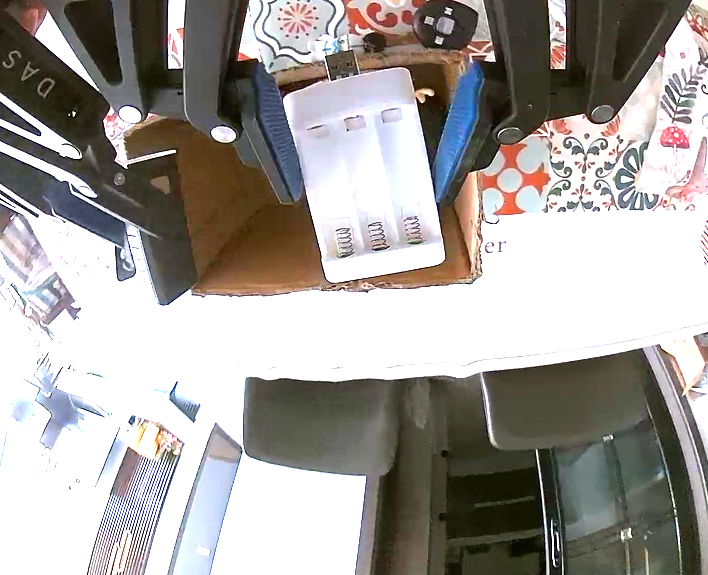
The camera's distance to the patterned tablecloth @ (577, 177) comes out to 28.9 centimetres.
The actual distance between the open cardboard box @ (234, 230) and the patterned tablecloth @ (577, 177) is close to 38.1 centimetres.
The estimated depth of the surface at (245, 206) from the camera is 35.2 centimetres.
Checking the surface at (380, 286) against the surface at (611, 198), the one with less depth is the surface at (380, 286).
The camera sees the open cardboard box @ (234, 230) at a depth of 33.0 centimetres.
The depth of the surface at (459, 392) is 179.3 centimetres.
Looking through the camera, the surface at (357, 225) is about 12.3 centimetres away.
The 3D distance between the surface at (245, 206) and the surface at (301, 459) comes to 57.5 centimetres.
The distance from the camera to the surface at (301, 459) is 66.8 centimetres.
